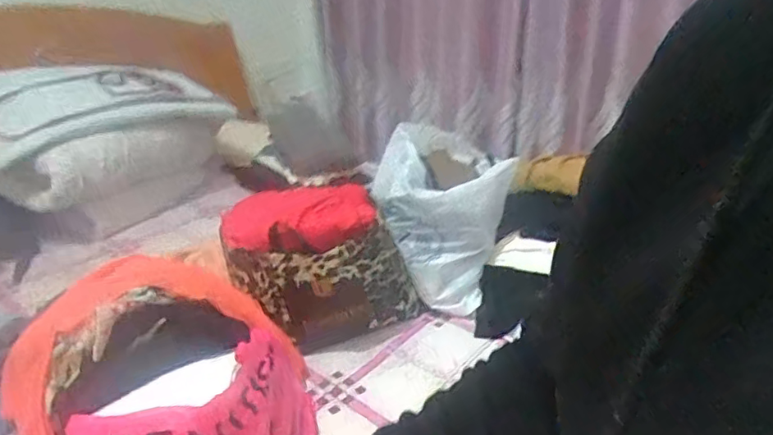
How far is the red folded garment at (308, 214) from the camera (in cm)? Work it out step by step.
Endpoints: (219, 226), (377, 214)
Real span ≈ 35.7 cm
Apparent span = √((377 - 219)² + (226 - 214)²) = 158 px
Focal length ≈ 550 px
Distance = focal length × real span / apparent span = 550 × 35.7 / 158 = 124.3 cm
